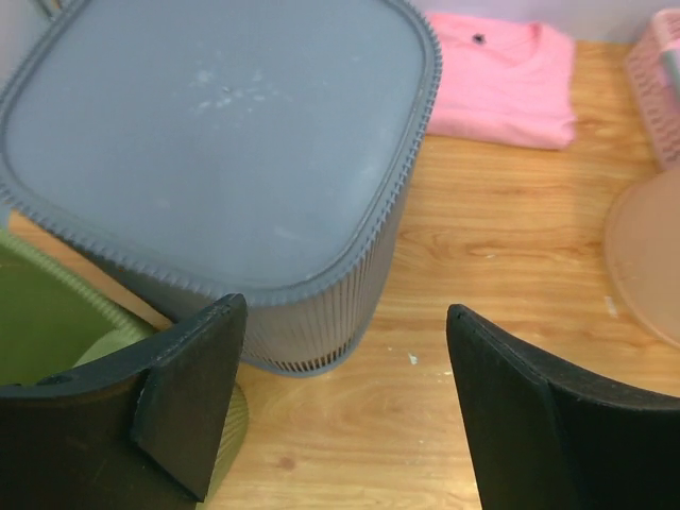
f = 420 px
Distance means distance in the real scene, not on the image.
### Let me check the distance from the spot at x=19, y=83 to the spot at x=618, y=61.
It comes to 73.0 cm.

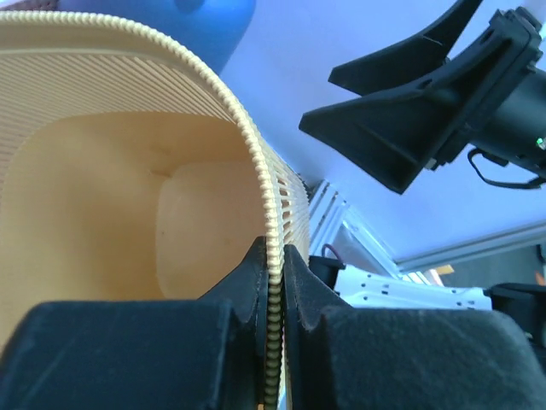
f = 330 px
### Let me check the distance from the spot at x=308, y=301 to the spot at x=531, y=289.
It comes to 45.2 cm.

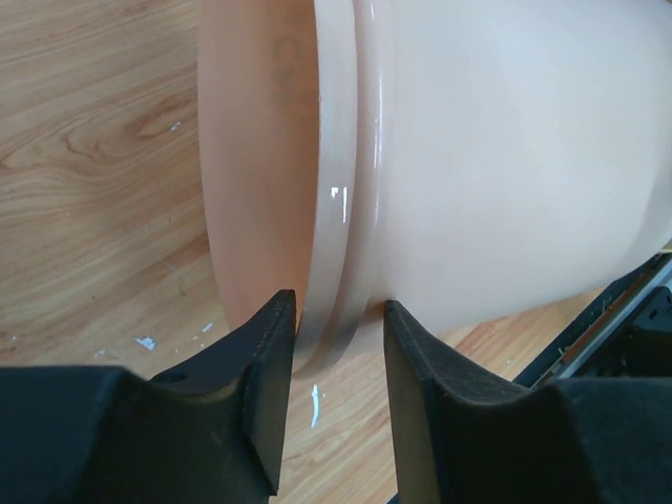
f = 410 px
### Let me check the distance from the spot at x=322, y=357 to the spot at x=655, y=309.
It comes to 51.4 cm.

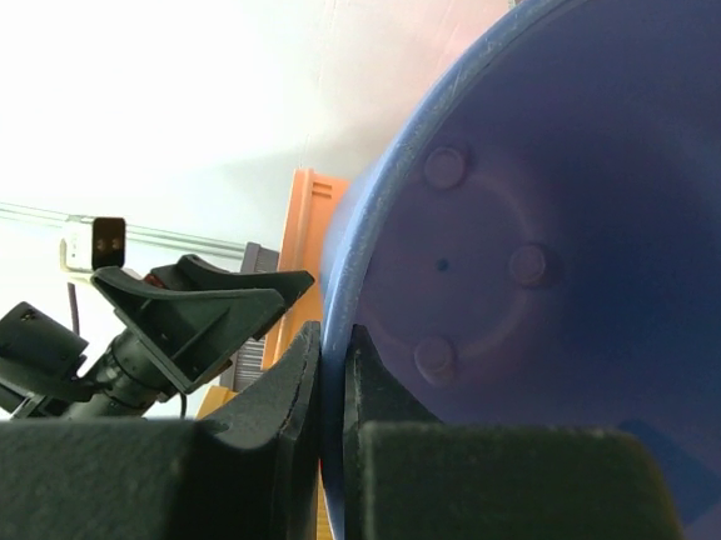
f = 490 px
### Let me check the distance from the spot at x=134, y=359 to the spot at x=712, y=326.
It comes to 34.6 cm.

